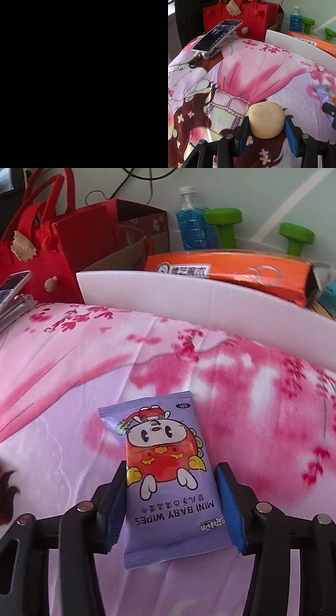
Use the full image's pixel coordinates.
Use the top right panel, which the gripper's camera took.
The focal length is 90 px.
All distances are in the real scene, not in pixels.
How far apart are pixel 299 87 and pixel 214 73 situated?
16.4 centimetres

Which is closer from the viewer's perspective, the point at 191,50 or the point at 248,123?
the point at 248,123

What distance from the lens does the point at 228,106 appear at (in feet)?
0.43

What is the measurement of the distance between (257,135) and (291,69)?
154 millimetres

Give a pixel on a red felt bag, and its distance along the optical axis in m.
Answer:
(239, 17), 0.279 m

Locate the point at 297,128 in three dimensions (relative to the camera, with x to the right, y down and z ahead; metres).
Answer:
(0.046, 0.045, 0.080)

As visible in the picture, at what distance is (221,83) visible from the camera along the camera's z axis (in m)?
0.16

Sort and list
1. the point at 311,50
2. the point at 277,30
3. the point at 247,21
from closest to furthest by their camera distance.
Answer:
the point at 311,50
the point at 247,21
the point at 277,30

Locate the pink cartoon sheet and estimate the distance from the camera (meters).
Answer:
(251, 75), 0.173 meters

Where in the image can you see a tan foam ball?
[266, 119]

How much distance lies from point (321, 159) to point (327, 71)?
0.24 metres

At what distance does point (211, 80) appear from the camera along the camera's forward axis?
16.0 centimetres

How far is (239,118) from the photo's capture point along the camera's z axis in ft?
0.40

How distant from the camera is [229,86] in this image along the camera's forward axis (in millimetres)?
155

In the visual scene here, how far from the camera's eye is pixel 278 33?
10.06 inches

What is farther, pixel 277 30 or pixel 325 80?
pixel 277 30

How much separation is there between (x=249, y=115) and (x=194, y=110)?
87mm

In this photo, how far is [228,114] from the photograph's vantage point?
124 millimetres

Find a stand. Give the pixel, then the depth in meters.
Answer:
(226, 42), 0.251 meters

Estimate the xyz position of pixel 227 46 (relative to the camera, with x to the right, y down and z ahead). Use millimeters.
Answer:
(-69, -103, 240)

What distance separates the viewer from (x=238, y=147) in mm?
63
